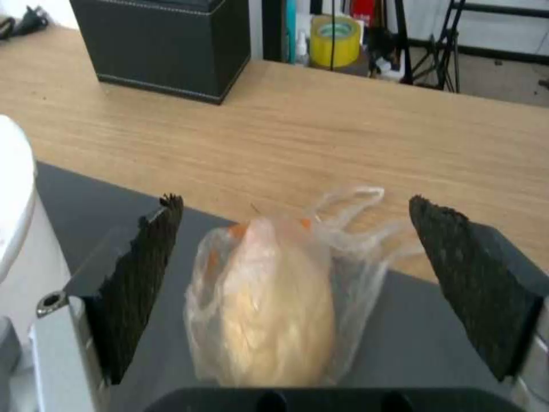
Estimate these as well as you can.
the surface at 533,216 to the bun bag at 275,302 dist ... 10.3 in
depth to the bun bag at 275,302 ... 6.1 in
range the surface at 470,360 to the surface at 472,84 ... 93.7 in
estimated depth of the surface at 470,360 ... 7.2 in
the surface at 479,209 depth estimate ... 10.3 in
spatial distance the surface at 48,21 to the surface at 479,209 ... 29.1 in
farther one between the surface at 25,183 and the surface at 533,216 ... the surface at 533,216
